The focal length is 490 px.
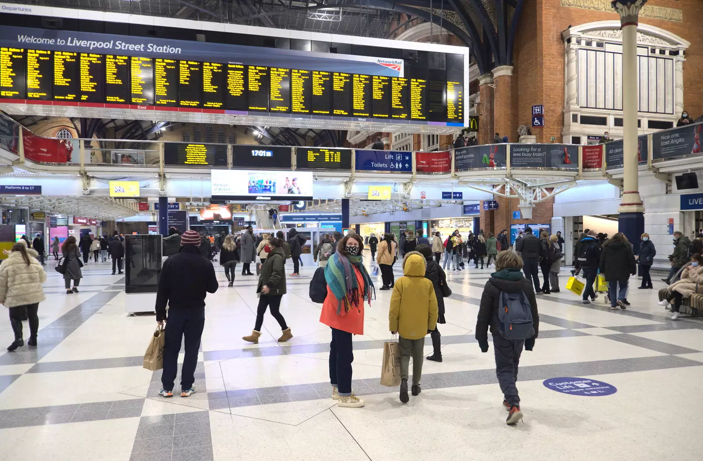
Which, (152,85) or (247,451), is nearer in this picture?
(247,451)

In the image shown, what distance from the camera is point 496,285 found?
4109 millimetres

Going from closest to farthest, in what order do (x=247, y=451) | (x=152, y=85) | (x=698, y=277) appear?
(x=247, y=451), (x=698, y=277), (x=152, y=85)

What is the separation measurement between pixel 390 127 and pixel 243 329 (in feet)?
40.4

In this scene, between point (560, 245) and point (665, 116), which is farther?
point (665, 116)

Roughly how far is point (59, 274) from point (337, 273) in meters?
18.7

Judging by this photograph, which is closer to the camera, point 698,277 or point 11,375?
point 11,375

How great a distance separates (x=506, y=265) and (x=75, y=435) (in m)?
3.69

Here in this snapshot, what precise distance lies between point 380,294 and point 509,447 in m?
8.64

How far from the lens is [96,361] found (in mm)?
6023

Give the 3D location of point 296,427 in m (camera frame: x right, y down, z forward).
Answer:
(-0.44, 1.57, 3.94)

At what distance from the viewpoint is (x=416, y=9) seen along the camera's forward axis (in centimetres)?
2598

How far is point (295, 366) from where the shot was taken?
5742mm

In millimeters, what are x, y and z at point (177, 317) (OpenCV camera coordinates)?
(-1618, 806, 4586)

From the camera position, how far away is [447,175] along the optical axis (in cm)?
1950

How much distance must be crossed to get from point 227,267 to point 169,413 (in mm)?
10826

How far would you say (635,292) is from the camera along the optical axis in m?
12.5

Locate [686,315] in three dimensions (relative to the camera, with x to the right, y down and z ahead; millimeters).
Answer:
(6081, 1549, 8953)

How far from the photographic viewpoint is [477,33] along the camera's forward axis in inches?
1005

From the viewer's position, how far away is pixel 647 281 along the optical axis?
13.6 meters

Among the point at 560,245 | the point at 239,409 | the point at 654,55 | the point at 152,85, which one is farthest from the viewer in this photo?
the point at 654,55

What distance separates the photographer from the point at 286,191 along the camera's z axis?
17906 mm

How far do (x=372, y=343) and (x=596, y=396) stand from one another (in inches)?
121
